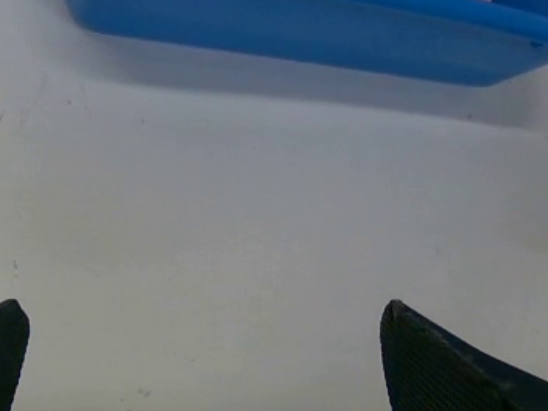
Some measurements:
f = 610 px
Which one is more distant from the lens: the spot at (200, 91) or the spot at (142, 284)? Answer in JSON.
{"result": "spot at (200, 91)"}
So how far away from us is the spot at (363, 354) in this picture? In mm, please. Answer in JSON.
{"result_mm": 500}
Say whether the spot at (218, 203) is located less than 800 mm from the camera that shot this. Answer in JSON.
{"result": true}
